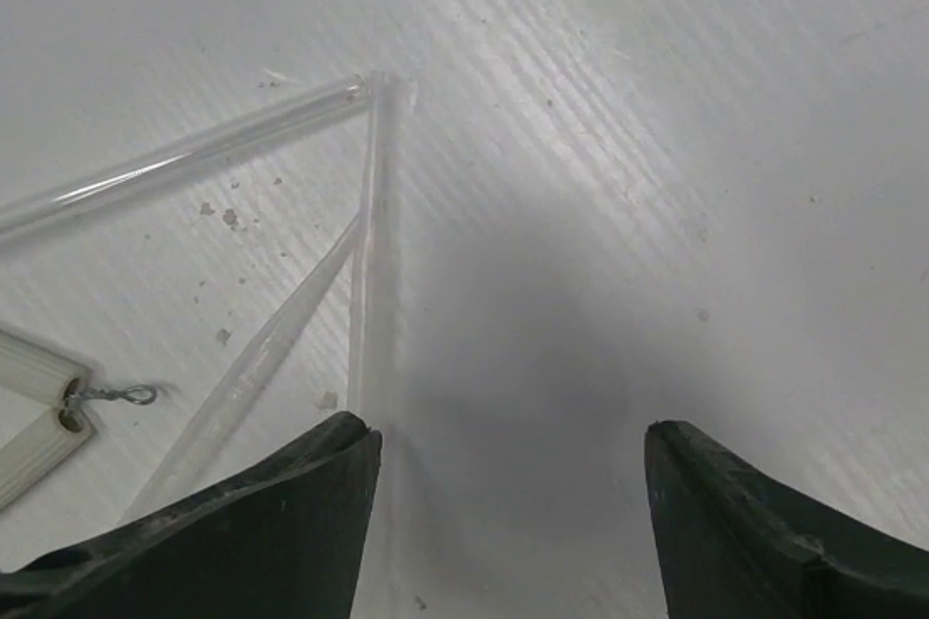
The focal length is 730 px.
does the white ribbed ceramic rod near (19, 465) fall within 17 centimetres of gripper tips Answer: Yes.
